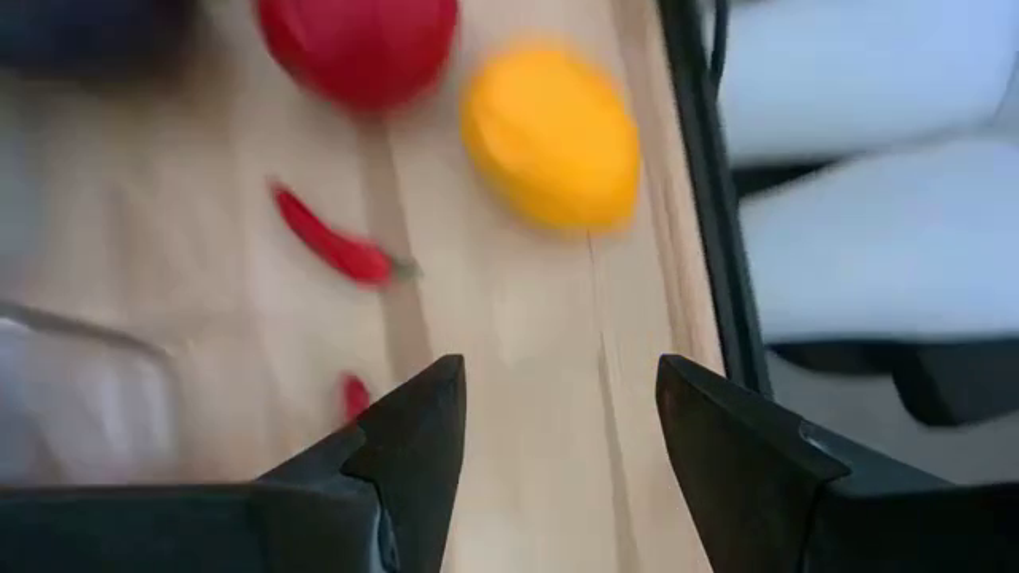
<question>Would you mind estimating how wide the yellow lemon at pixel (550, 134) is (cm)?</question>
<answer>Best guess: 5.2 cm.</answer>
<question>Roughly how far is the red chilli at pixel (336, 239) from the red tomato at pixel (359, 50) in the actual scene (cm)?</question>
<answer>~6.7 cm</answer>
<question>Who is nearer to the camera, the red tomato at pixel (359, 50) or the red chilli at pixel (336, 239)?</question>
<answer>The red tomato is in front.</answer>
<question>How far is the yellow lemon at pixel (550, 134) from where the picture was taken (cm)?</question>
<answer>Approximately 16.9 cm.</answer>
